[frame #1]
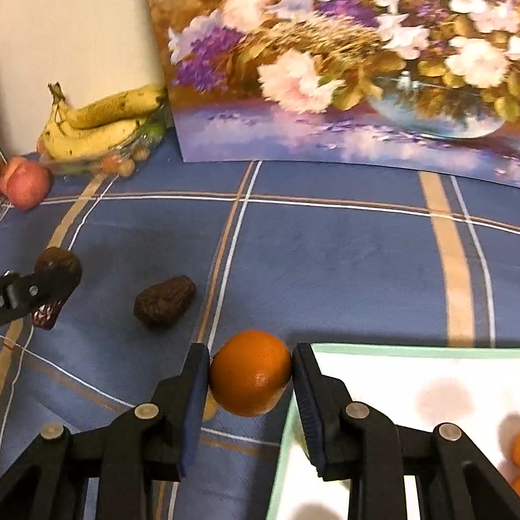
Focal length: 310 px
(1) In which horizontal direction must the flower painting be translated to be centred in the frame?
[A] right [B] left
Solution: B
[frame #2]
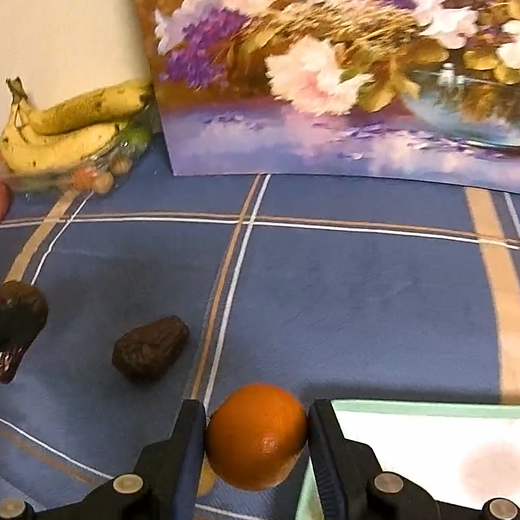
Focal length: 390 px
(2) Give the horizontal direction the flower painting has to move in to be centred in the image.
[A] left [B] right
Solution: A
